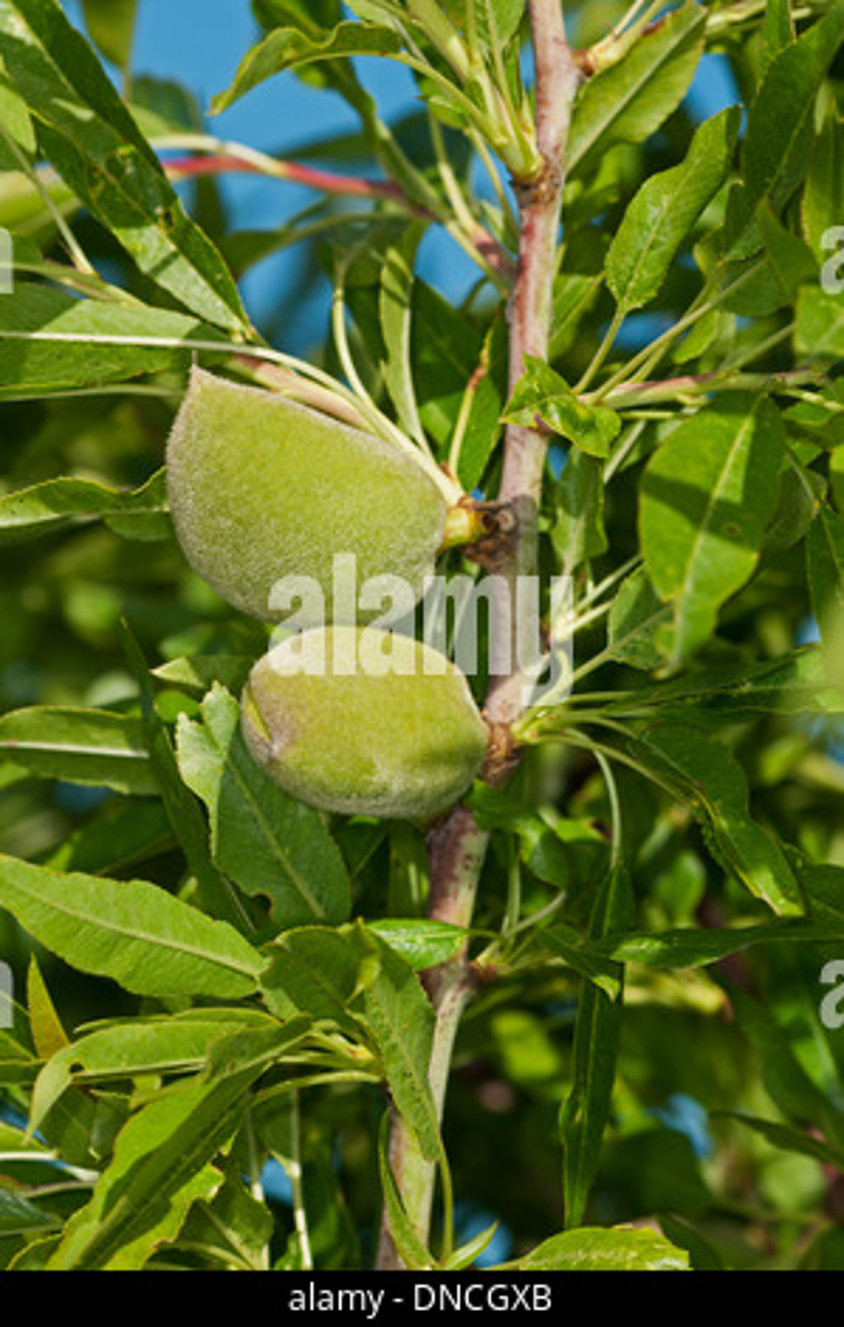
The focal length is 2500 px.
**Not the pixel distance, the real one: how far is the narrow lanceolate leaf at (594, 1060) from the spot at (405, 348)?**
0.107 metres

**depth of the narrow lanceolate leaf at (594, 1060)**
0.306 metres

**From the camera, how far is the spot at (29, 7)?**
0.316 metres

